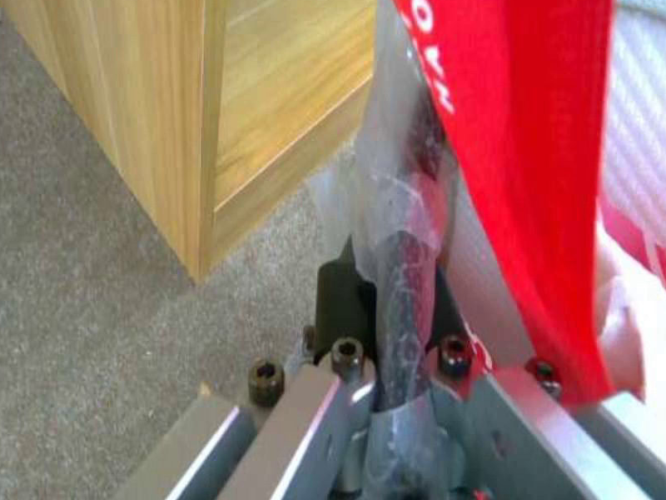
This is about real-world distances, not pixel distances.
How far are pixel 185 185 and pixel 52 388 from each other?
0.572ft

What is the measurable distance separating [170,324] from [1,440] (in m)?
0.139

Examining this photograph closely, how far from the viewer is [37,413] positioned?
327 millimetres

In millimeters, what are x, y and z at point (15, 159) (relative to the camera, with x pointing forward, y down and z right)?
(397, -66, -311)

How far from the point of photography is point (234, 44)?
0.431 m

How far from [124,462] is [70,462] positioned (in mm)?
40

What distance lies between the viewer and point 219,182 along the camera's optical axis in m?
0.348

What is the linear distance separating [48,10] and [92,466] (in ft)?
0.964

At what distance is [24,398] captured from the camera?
12.93 inches

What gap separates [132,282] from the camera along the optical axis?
38.6 centimetres

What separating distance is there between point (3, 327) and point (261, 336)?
8.60 inches

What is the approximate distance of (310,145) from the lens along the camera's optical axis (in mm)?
429

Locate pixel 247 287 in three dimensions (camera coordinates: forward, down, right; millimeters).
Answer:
(419, 29, -87)

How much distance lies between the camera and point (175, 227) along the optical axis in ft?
1.223

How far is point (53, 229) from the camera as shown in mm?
383

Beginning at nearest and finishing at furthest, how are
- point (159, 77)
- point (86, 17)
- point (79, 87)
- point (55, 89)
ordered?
point (159, 77) → point (86, 17) → point (79, 87) → point (55, 89)

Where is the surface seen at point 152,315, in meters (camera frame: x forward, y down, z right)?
(0.382, 0.046, -0.169)

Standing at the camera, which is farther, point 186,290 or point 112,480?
point 186,290

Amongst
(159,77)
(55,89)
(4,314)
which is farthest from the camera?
(55,89)

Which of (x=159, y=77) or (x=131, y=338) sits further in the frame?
(x=131, y=338)

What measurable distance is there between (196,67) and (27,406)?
0.262m

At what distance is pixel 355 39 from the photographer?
0.486 meters

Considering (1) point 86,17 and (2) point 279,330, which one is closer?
(1) point 86,17
